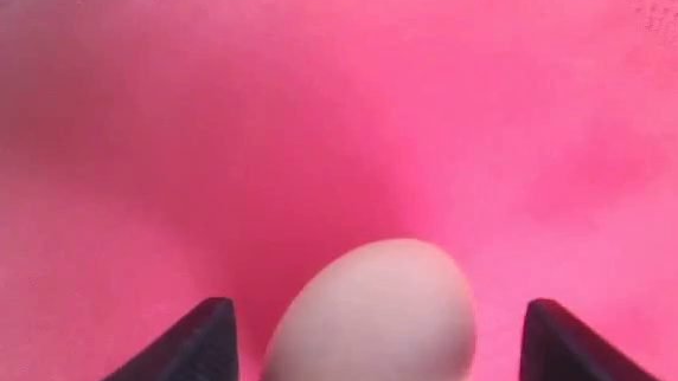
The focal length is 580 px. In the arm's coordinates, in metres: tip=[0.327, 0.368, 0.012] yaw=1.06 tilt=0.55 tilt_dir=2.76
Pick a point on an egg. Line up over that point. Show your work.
Egg: pixel (368, 363)
Where the gripper would land: (384, 342)
Gap right in the picture ~ -0.003 m
Gap up in the picture ~ -0.003 m
Picture right, in the arm's axes = (cos(yaw), sin(yaw)) = (cos(1.06), sin(1.06)) = (0.489, 0.872)
Picture up, in the arm's axes = (-sin(yaw), cos(yaw)) = (-0.872, 0.489)
Move = gap right * picture right + gap up * picture up = -0.003 * (0.489, 0.872) + (-0.003) * (-0.872, 0.489) = (0.001, -0.004) m
New position = tip + move = (0.327, 0.368) + (0.001, -0.004) = (0.328, 0.364) m
Length of the move = sqrt(0.001**2 + (-0.004)**2) = 0.004 m
Lined up before moving (within 0.02 m)? 0.004 < 0.02, so yes
